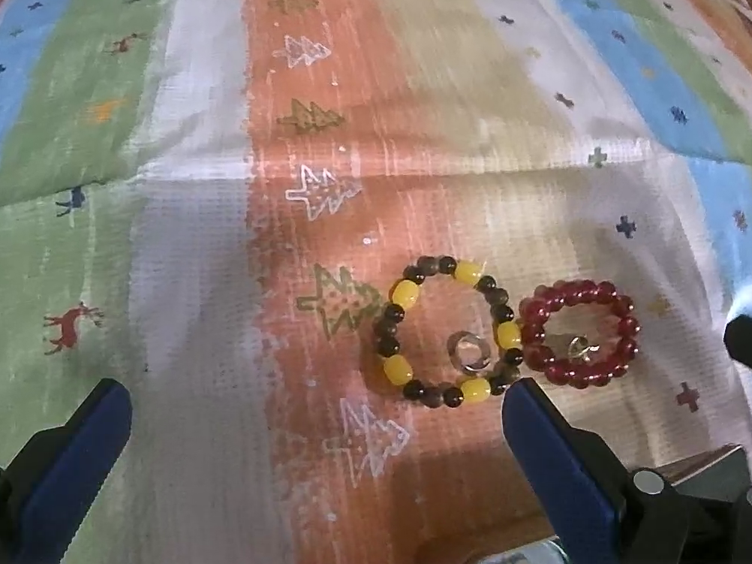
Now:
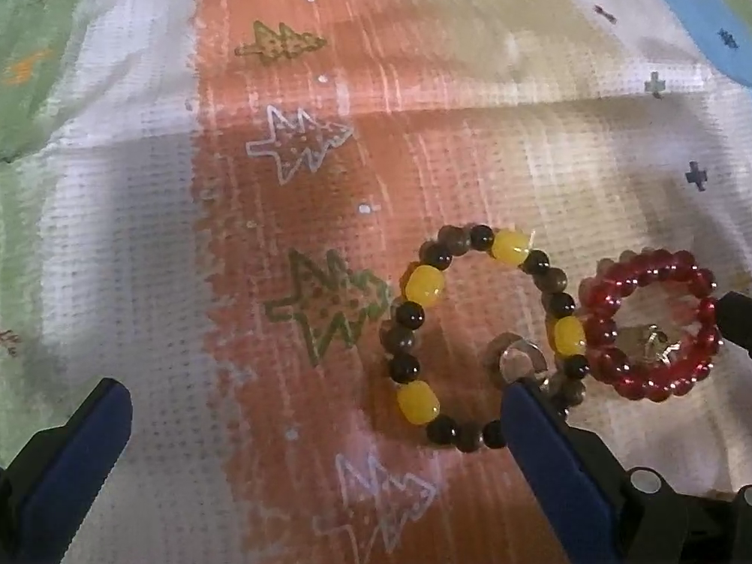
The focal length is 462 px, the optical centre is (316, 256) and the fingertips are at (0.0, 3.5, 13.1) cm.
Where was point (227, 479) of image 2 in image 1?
[265, 411]
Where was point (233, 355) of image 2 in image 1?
[273, 330]
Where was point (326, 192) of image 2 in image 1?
[341, 228]
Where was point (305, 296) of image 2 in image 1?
[324, 295]
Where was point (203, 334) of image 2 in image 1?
[253, 315]
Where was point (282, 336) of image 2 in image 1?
[307, 320]
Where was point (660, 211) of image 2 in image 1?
[589, 253]
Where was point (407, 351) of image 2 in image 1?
[391, 335]
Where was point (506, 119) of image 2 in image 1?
[472, 183]
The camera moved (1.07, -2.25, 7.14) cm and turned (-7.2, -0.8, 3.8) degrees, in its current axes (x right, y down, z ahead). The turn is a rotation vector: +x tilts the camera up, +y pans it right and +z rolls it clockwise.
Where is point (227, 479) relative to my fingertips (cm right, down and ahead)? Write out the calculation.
Match in image 1: (265, 411)
Lens distortion: too large to triangulate
Depth ≈ 12.7 cm
Right of the camera ≈ -2.7 cm
Down from the camera ≈ 6.8 cm
From the fingertips = (right, down, depth) - fingertips = (-2.7, 6.8, 12.7) - (0.0, 3.5, 13.1) = (-2.7, 3.3, -0.4) cm
Is that point where the fingertips would close? no
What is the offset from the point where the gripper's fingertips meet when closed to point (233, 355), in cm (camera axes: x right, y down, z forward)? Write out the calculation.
Match in image 1: (273, 330)
Lens distortion: small
Corrected for the turn = (273, 330) rotated by (7.2, 0.8, -3.8) degrees = (283, 274)
Shift in y = 274 - 355 = -81 px
Pixels from centre = 274 - 256 = 18 px
Depth = (focal length * move down - pixels from centre * move ahead) / shift = (462 * (-2.25) - 18 * 7.14) / (-81) = (-1039.5 - 128.52) / (-81) = -1168.02 / (-81) = 14.4 cm
Right of the camera ≈ -2.7 cm
Down from the camera ≈ 3.2 cm
From the fingertips = (right, down, depth) - fingertips = (-2.7, 3.2, 14.4) - (0.0, 3.5, 13.1) = (-2.7, -0.3, 1.3) cm
Is that point where the fingertips would close? maybe
